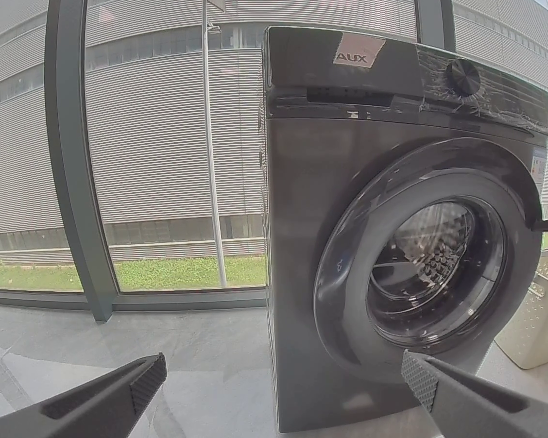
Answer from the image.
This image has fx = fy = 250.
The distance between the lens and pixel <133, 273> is 42.2 inches.
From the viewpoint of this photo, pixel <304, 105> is 11.9 inches away.
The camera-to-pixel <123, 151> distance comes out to 36.1 inches.
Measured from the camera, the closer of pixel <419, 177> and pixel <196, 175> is pixel <419, 177>.
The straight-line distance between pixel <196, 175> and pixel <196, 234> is 9.8 inches.
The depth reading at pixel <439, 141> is 13.0 inches.
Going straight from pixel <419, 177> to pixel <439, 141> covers 2.5 inches.
